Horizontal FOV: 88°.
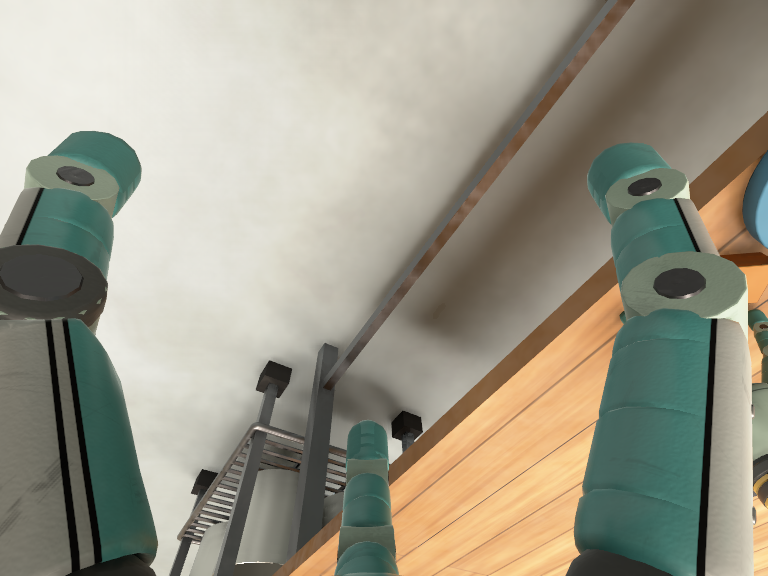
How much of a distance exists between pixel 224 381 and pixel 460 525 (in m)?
1.218

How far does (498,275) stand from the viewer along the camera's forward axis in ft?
4.549

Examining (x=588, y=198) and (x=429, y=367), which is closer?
(x=588, y=198)

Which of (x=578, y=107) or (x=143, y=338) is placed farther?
(x=143, y=338)

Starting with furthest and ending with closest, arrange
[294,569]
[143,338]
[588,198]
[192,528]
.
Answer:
[192,528] → [143,338] → [588,198] → [294,569]

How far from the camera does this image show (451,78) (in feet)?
3.376

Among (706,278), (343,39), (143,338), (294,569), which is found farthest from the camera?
(143,338)

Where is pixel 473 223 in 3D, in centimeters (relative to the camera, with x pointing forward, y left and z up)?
(126.9, -28.7, 20.7)

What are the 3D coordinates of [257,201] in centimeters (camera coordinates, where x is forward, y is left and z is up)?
(120.6, 38.5, 26.3)

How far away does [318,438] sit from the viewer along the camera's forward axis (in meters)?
1.210

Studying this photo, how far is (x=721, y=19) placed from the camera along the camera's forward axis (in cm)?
97.2

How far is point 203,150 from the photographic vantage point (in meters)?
1.115

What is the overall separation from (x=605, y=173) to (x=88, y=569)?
0.410ft

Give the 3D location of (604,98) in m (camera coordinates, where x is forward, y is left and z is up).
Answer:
(1.067, -0.594, 0.511)

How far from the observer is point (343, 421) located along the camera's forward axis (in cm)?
182.6

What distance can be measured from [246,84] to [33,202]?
3.654 feet

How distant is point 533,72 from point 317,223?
73.1 cm

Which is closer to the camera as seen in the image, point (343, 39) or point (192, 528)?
point (343, 39)

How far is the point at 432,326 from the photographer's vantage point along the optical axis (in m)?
1.512

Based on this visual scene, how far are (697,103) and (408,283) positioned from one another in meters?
0.928

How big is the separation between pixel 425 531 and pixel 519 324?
94.1 centimetres

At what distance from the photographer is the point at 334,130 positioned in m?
1.094

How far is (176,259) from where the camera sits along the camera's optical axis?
4.308 feet
